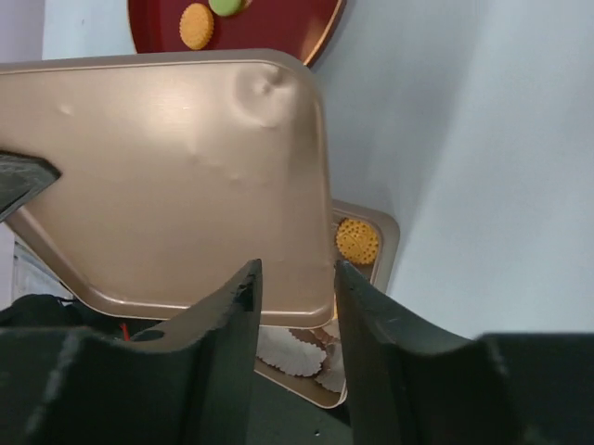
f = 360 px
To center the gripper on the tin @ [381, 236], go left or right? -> right
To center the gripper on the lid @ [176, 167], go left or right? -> left
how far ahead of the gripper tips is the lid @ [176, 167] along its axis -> 5.3 centimetres
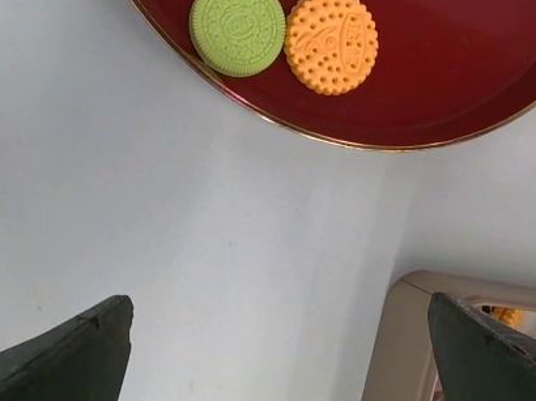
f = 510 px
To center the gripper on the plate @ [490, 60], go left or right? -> right
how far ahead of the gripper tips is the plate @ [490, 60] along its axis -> 17.4 centimetres
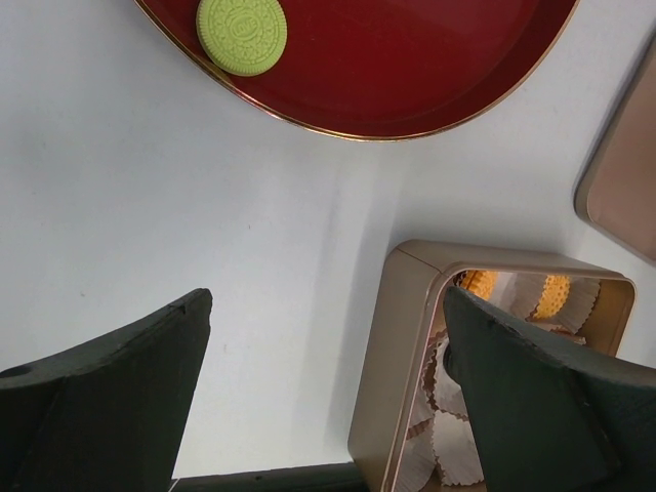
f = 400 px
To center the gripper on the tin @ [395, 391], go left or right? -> right
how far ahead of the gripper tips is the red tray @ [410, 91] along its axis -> 14.9 centimetres
